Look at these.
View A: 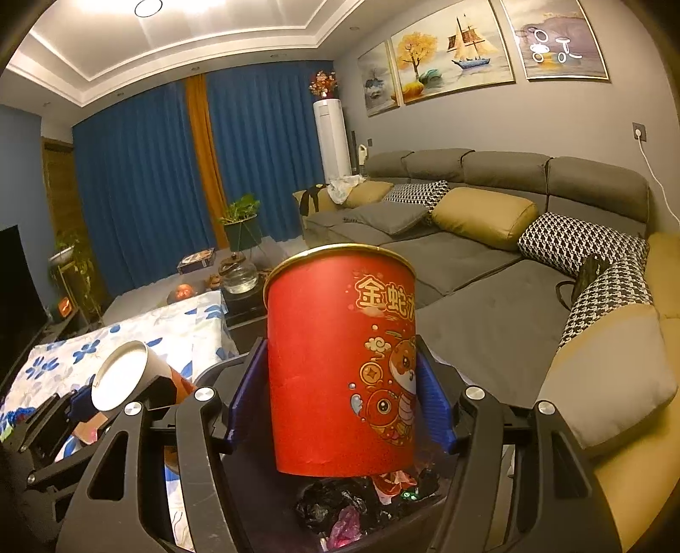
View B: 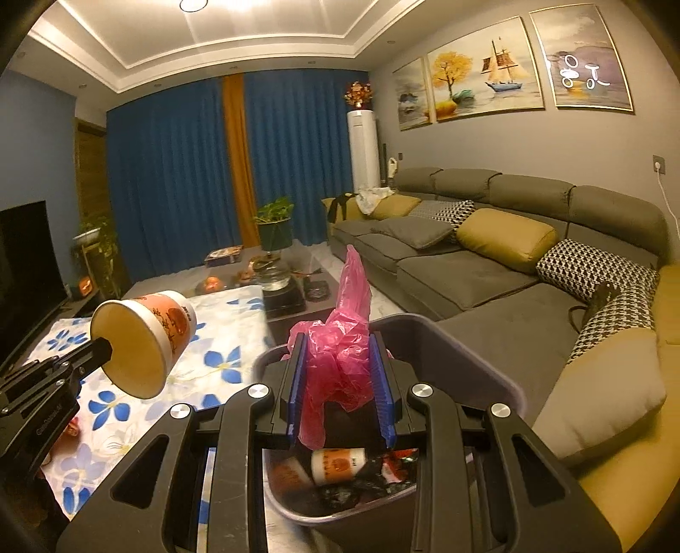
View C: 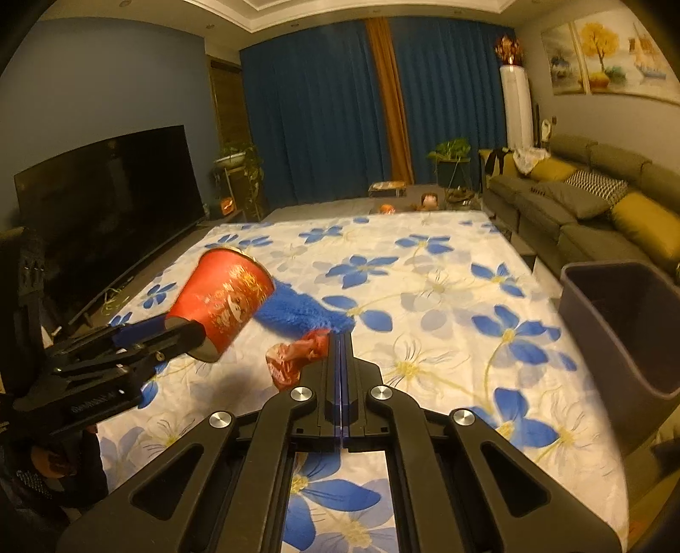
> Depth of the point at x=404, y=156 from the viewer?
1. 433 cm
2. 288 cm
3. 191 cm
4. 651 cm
2. 288 cm
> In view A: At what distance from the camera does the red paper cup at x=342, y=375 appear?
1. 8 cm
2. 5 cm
1. 8 cm
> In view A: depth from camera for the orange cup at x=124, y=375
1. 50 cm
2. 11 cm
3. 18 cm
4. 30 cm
2. 11 cm
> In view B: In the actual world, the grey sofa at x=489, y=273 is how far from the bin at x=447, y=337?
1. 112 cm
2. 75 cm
1. 112 cm
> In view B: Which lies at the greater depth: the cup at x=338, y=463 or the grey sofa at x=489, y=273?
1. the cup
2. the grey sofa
2. the grey sofa
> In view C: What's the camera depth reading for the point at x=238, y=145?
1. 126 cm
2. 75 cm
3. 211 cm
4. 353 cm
3. 211 cm
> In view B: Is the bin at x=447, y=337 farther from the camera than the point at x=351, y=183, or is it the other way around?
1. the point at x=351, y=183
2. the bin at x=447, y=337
1. the point at x=351, y=183
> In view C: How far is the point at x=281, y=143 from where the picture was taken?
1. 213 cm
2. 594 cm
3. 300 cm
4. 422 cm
3. 300 cm
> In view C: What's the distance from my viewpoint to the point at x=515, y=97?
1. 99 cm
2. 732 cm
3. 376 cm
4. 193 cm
4. 193 cm
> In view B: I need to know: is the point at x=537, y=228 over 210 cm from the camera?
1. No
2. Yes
1. No
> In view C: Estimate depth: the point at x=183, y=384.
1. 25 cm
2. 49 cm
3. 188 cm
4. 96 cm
1. 25 cm
